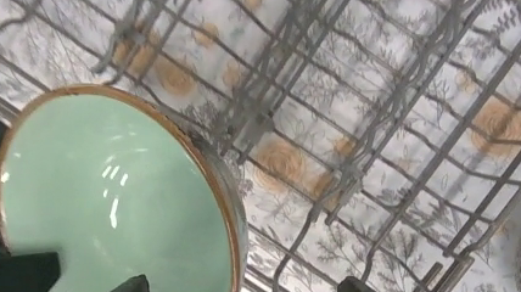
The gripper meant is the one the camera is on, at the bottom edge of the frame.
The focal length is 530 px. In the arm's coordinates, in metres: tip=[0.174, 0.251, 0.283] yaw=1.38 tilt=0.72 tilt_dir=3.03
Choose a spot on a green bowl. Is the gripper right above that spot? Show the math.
Green bowl: pixel (113, 218)
Spot straight below the gripper: (249, 262)
Offset right in the picture ≈ -0.067 m
Offset up in the picture ≈ 0.006 m
Picture right, in the arm's axes = (cos(yaw), sin(yaw)) = (cos(1.38), sin(1.38)) = (0.190, 0.982)
Picture up, in the arm's axes = (-sin(yaw), cos(yaw)) = (-0.982, 0.190)
Move = offset right × picture right + offset up × picture up = -0.067 × (0.190, 0.982) + 0.006 × (-0.982, 0.190) = (-0.019, -0.065) m
Target = tip + move = (0.174, 0.251) + (-0.019, -0.065) = (0.155, 0.186) m
Length of the move = √((-0.019)² + (-0.065)²) = 0.068 m
Lined up (within 0.02 m)? 0.068 ≥ 0.02, so no
